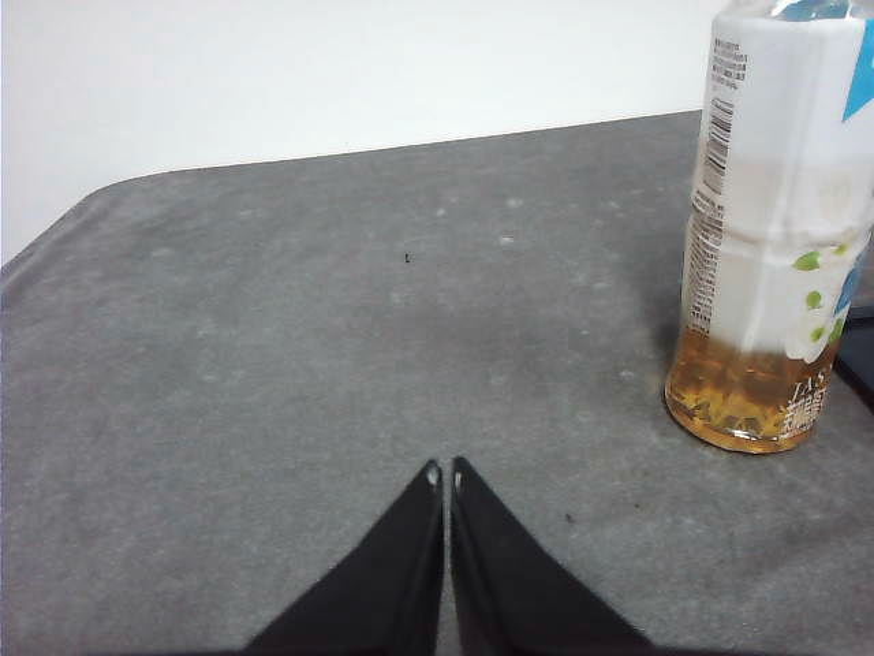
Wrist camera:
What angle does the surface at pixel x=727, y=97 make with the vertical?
1 degree
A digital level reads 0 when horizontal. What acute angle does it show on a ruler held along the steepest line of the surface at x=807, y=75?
88 degrees
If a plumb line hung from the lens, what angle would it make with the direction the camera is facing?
56 degrees
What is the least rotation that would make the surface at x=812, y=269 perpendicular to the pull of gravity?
90 degrees
